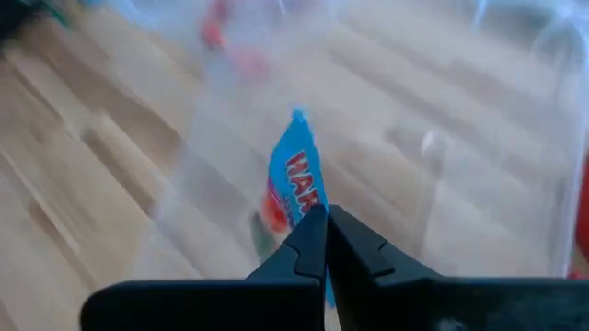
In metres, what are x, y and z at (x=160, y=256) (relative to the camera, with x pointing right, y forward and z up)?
(-0.151, 0.320, -0.098)

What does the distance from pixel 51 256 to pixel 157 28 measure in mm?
315

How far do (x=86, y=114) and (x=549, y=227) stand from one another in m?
0.535

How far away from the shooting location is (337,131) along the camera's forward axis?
32.1cm

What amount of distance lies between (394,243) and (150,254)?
256mm

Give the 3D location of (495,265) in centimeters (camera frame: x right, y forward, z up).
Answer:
(17.2, 26.1, -8.7)

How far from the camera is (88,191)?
0.359 metres

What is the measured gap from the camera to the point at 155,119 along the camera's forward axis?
0.369m

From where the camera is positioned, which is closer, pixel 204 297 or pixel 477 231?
pixel 204 297

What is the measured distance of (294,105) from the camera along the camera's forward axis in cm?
33.8

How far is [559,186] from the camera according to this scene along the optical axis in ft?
0.879

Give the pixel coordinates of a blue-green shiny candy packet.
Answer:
(293,188)

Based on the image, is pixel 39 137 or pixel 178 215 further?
pixel 39 137

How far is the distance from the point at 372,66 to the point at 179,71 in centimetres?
24.1

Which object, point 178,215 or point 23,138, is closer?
point 178,215

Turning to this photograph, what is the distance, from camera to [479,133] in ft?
0.961

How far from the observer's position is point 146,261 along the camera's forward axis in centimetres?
32.2

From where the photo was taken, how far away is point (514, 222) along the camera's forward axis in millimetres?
267
